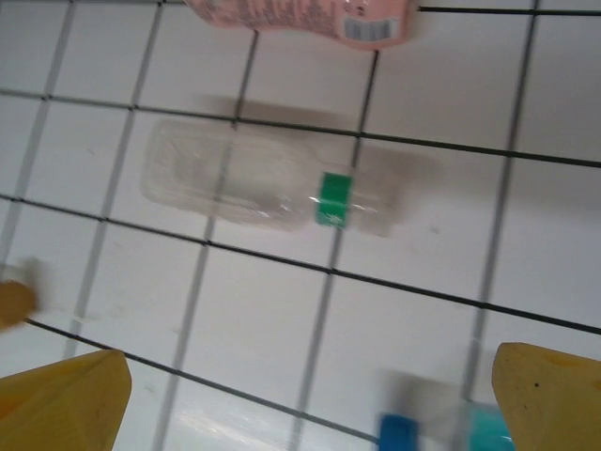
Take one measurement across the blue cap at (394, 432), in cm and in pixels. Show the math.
Physical size: about 2.0 cm
Endpoints: (379, 432), (417, 432)
Size in the image = 417 - 379 = 38 px
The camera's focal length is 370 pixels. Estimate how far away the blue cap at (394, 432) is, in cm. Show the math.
Distance = focal length * physical size / size in the image = 370 * 2.0 / 38 = 19.5 cm
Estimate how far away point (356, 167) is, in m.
0.265
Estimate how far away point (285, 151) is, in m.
0.279
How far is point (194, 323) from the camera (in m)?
0.280
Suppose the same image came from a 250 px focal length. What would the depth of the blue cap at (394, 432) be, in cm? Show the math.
Distance = focal length * physical size / size in the image = 250 * 2.0 / 38 = 13.2 cm
